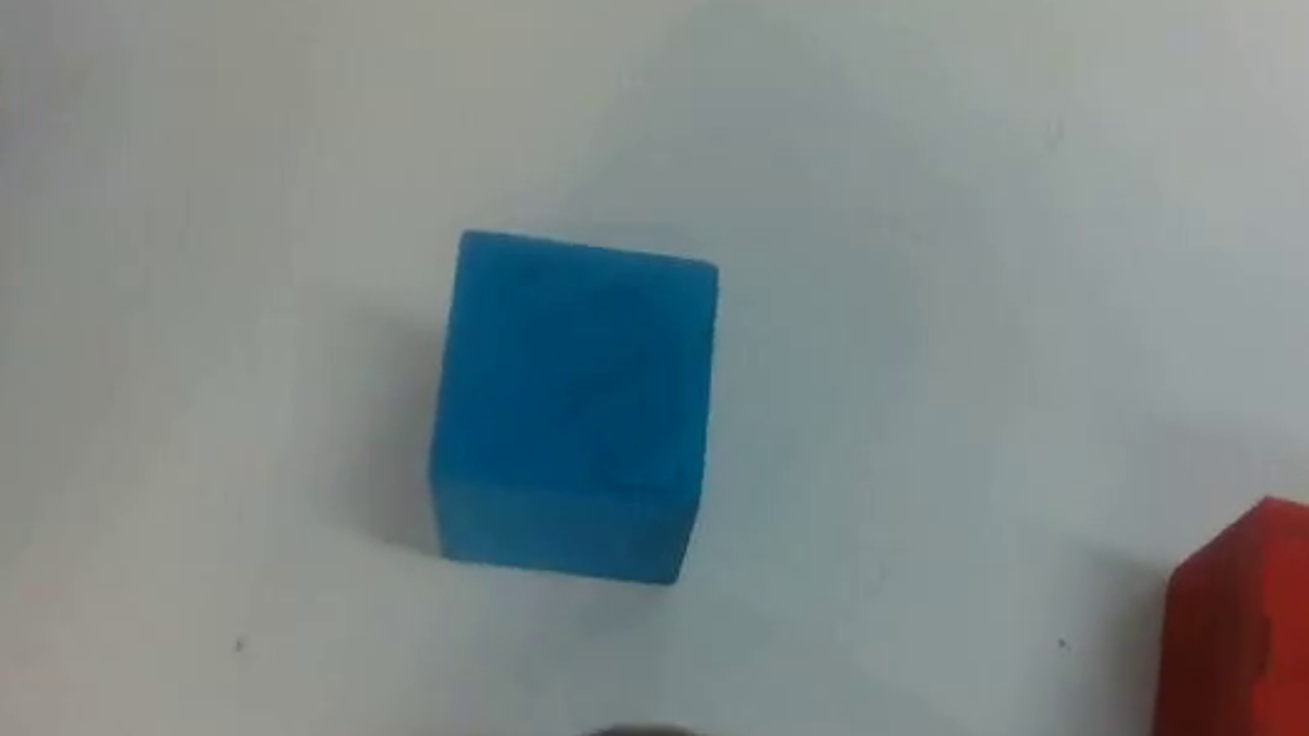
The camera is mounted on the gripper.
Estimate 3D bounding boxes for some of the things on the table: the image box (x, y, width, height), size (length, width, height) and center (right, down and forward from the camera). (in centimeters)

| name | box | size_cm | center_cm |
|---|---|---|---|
| blue cube | [430, 232, 289, 351] | [5.0, 4.8, 5.1] | [-1.5, 1.2, 30.0] |

